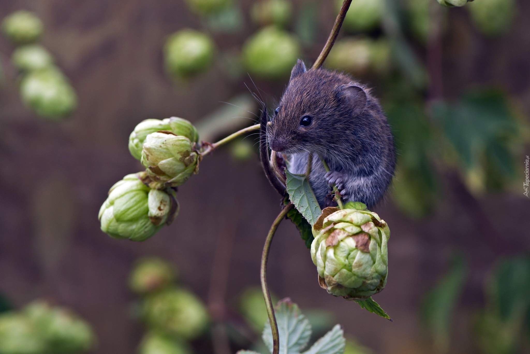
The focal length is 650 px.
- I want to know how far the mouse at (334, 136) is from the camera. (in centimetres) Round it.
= 22
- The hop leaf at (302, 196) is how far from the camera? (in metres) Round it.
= 0.19
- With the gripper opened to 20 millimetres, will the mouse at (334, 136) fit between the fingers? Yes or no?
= no
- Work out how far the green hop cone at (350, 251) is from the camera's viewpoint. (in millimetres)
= 170
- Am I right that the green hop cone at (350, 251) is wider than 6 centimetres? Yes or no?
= no
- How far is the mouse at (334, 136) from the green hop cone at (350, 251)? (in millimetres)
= 60
